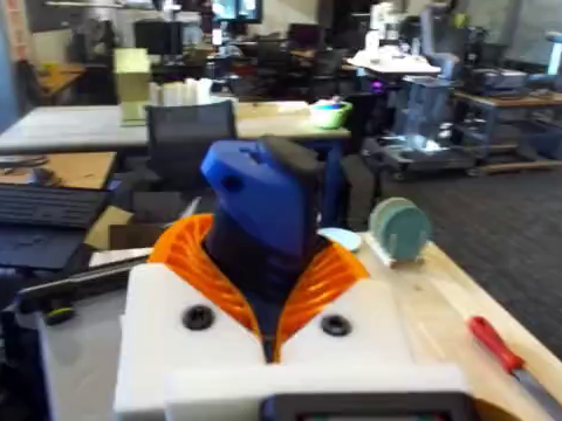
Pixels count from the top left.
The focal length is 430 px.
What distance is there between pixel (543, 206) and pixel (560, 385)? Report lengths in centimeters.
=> Estimated: 280.9 centimeters.
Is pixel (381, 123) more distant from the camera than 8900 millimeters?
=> Nope
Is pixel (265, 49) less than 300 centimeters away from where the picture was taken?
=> Nope
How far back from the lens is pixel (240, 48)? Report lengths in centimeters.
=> I'd estimate 506.7 centimeters.
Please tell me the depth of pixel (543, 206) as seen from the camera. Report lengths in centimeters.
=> I'd say 302.3 centimeters.
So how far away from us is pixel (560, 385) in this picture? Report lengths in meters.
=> 0.613 meters from the camera.
